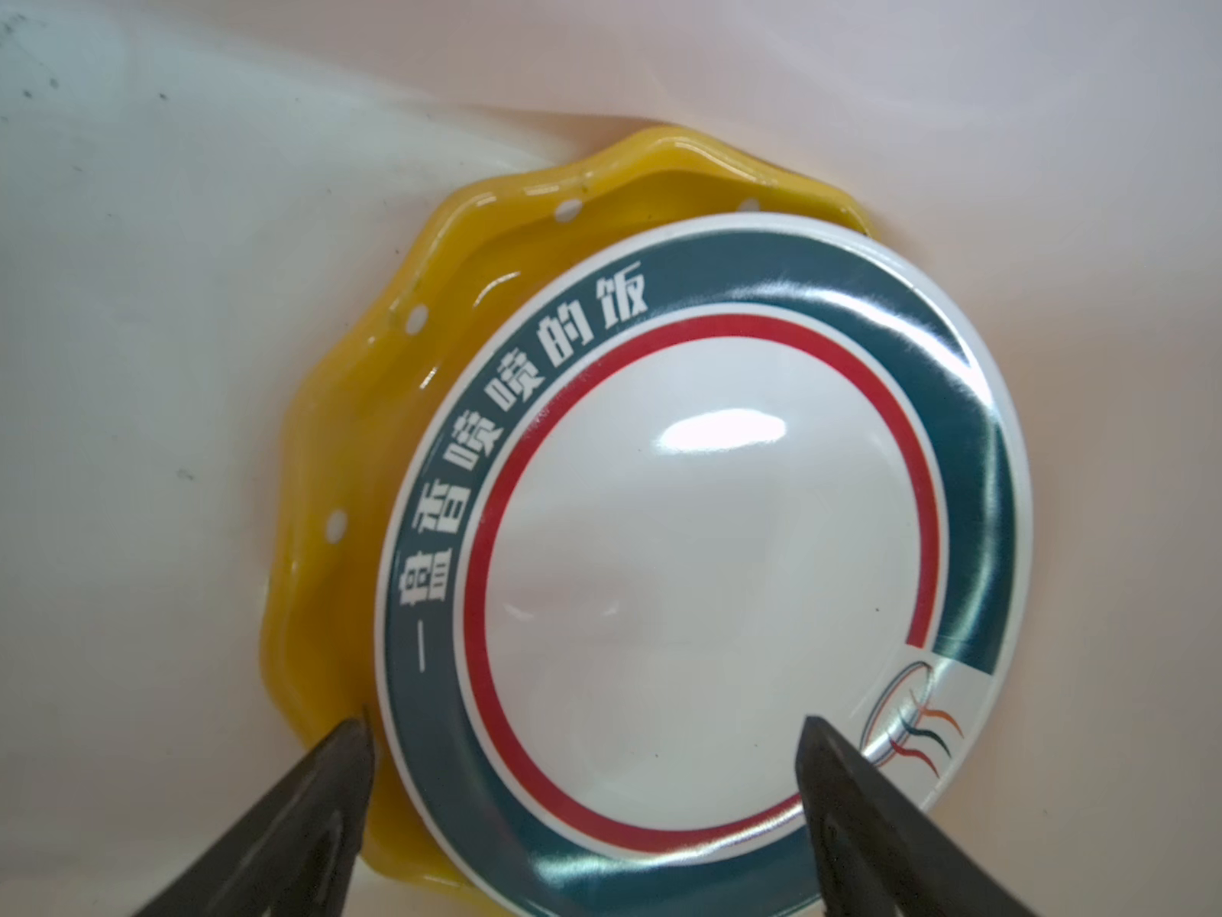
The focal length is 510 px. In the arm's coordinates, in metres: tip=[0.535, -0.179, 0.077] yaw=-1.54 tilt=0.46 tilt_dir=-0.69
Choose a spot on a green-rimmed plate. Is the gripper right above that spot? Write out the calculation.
Green-rimmed plate: at (703, 555)
Spot straight below the gripper: (539, 660)
Offset right in the image ≈ 0.043 m
Offset up in the image ≈ 0.020 m
Image right, in the arm's axes = (cos(yaw), sin(yaw)) = (cos(-1.54), sin(-1.54)) = (0.031, -1.000)
Image up, in the arm's axes = (-sin(yaw), cos(yaw)) = (1.000, 0.031)
Move = offset right · image right + offset up · image up = 0.043 · (0.031, -1.000) + 0.020 · (1.000, 0.031) = (0.021, -0.042) m
Goal = tip + move = (0.535, -0.179) + (0.021, -0.042) = (0.556, -0.221) m
Distance to move = √(0.021² + (-0.042)²) = 0.047 m
Lined up (within 0.02 m)? 0.047 ≥ 0.02, so no
